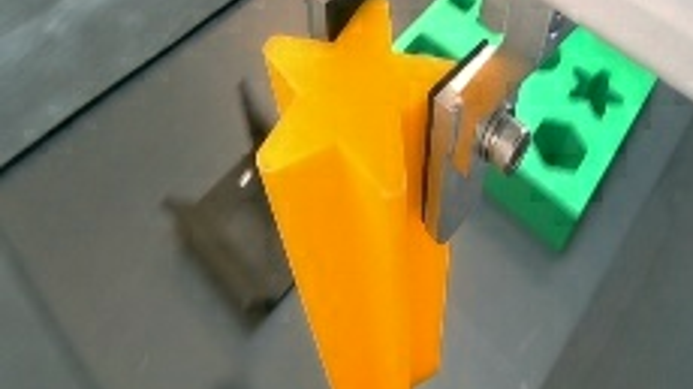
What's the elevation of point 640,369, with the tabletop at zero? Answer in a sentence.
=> It's 6.1 centimeters up.
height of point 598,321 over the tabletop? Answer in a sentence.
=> It's 1.8 centimeters up.
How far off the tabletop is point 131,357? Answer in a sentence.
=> Its height is 0.0 centimeters.
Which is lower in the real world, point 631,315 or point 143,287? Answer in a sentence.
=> Point 143,287 is lower.
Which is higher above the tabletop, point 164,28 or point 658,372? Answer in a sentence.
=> Point 658,372 is higher.
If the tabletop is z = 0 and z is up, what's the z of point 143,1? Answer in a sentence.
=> Its height is 3.6 centimeters.
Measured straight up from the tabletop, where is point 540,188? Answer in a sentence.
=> It's 4.5 centimeters up.
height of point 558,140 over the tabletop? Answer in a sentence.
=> It's 3.1 centimeters up.
